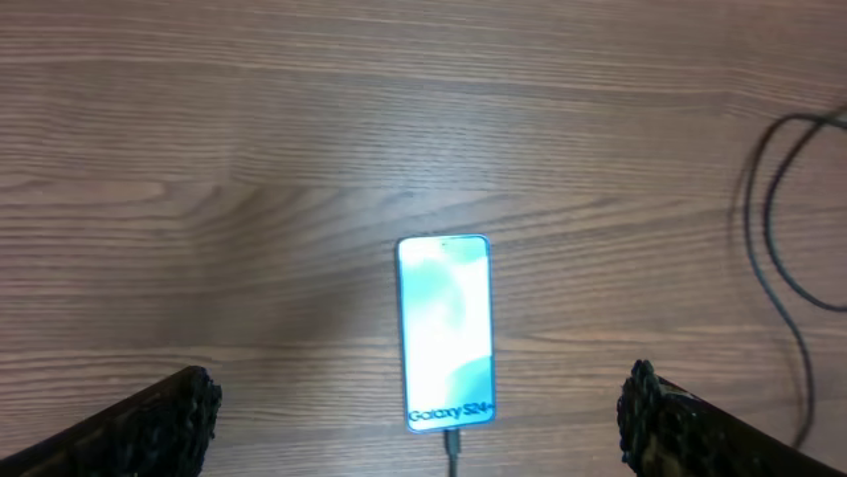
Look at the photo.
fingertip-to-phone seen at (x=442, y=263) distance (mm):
253
